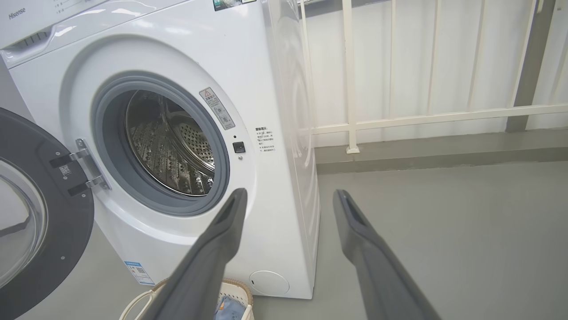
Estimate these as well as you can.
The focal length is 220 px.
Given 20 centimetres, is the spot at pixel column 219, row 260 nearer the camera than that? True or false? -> true
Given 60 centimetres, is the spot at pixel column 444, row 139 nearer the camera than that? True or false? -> false
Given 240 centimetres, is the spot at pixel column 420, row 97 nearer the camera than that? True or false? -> true
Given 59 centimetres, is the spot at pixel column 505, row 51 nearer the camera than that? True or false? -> false
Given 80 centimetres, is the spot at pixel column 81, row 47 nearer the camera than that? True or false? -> true
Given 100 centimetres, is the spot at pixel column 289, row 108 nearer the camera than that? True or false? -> true
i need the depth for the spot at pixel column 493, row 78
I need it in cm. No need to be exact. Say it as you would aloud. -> one hundred four centimetres
